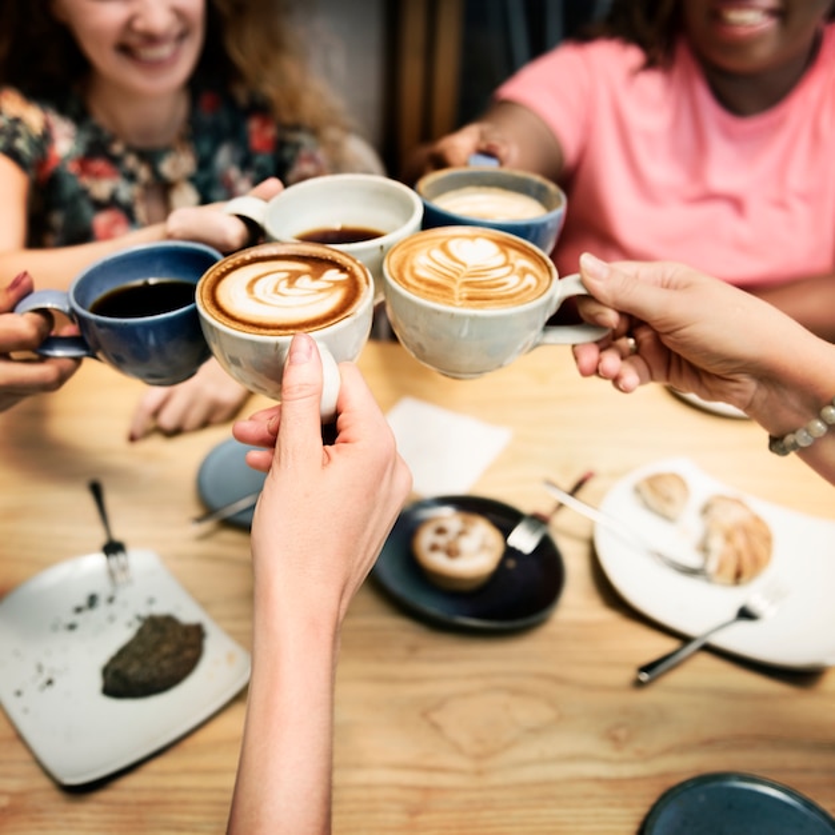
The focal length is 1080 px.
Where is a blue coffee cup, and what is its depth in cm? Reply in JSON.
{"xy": [135, 311], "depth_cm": 75.0}
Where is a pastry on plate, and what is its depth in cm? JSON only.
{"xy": [154, 658], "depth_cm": 73.4}
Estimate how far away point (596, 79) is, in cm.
125.5
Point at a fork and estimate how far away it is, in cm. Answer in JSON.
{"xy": [624, 532], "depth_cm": 82.9}
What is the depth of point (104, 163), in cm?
120.6
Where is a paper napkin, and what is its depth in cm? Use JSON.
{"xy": [444, 446], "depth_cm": 92.5}
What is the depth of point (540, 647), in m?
0.76
